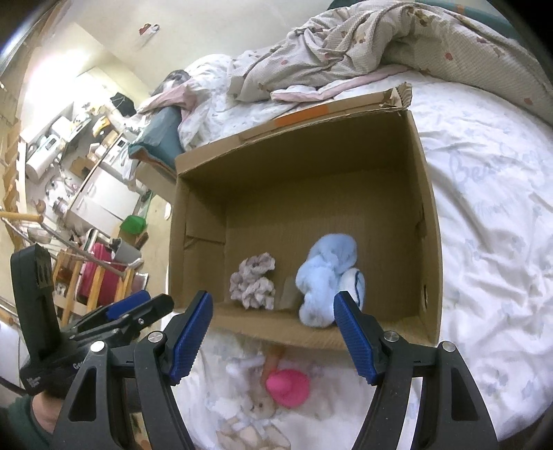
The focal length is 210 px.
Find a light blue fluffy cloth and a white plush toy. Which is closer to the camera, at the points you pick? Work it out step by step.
Light blue fluffy cloth: pixel (321, 277), depth: about 17.9 cm
White plush toy: pixel (235, 367), depth: about 20.8 cm
Compare the depths: 17.9 < 20.8
Closer to the camera: light blue fluffy cloth
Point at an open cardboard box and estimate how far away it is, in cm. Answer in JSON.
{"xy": [311, 180], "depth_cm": 27.0}
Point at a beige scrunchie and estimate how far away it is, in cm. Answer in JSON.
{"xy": [253, 286], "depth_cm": 25.2}
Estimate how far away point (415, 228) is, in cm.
19.0
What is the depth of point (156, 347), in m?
0.066
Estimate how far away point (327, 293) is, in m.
0.173
